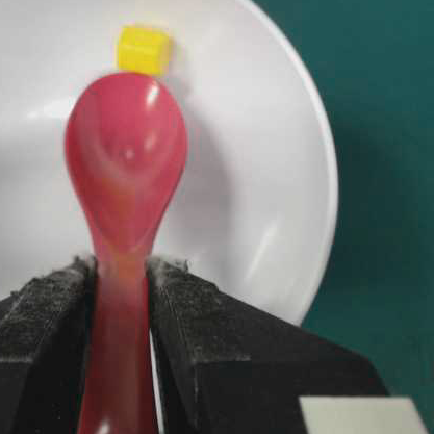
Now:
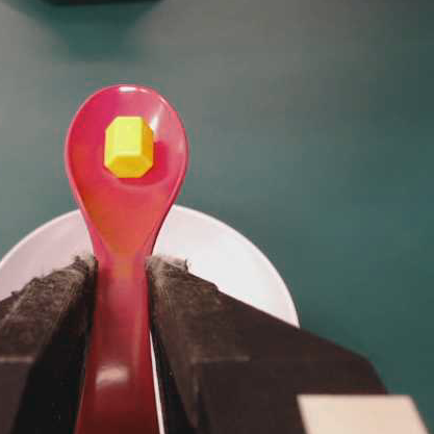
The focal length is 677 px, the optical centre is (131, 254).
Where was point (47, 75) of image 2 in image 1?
out of view
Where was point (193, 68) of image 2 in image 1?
out of view
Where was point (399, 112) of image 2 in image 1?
out of view
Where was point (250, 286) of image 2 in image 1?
[251, 79]
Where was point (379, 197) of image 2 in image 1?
out of view
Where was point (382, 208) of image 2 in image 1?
out of view
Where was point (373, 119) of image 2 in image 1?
out of view
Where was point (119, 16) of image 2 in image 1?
out of view
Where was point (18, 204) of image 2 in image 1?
out of view
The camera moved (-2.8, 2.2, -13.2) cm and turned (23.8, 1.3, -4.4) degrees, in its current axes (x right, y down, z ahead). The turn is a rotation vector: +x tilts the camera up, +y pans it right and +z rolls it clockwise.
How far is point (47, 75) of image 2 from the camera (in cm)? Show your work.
Same point in image 1: out of view, so can't triangulate
Depth ≈ 53.8 cm
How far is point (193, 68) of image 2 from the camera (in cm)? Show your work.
Same point in image 1: out of view, so can't triangulate
Depth ≈ 54.3 cm
